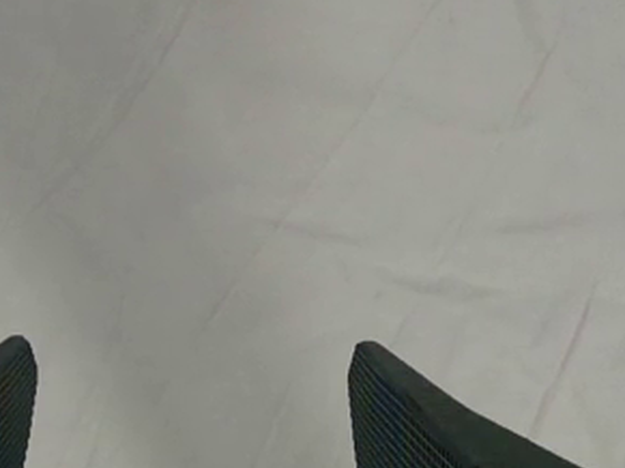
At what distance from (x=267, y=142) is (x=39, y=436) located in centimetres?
14.7

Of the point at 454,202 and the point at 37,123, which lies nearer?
the point at 37,123

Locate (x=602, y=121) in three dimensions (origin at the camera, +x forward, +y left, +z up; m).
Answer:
(0.365, -0.118, 0.046)

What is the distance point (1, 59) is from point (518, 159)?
0.208m

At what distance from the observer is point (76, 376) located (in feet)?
1.052

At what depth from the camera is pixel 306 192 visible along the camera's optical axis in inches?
13.09

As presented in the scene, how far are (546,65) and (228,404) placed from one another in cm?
18.8

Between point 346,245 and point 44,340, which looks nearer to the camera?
point 44,340

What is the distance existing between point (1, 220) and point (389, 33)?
163 mm

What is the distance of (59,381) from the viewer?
319mm

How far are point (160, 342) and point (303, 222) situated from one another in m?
0.074

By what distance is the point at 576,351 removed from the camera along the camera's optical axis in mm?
387

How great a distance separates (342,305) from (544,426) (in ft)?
0.380

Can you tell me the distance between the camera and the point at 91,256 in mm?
312

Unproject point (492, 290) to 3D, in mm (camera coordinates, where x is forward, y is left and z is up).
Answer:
(367, -75, -24)

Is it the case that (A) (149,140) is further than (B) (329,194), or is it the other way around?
(B) (329,194)

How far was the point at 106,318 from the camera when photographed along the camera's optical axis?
12.57 inches

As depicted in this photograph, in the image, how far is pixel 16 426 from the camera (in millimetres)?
127

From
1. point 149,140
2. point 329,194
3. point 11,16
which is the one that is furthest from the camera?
point 329,194

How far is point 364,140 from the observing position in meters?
0.335

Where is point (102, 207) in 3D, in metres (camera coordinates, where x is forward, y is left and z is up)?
(0.309, 0.079, 0.010)

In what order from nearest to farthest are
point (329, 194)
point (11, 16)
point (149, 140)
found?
point (11, 16) < point (149, 140) < point (329, 194)

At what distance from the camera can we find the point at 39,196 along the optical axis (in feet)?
0.988
